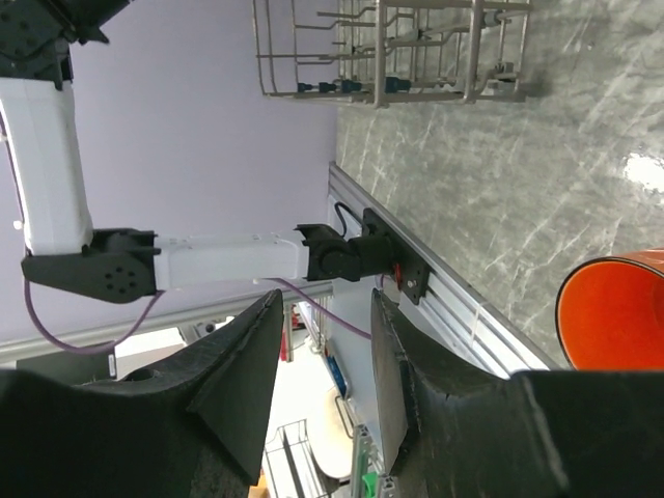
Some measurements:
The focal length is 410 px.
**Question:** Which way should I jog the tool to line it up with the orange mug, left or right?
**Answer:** right

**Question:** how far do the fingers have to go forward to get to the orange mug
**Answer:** 5 centimetres

